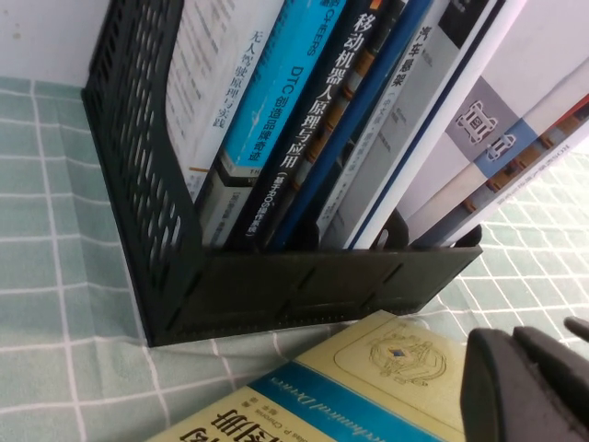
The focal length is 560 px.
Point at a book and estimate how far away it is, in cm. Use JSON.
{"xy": [306, 23], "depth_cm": 25.2}
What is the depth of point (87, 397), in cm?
31.9
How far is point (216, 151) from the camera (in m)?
0.315
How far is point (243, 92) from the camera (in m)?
0.290
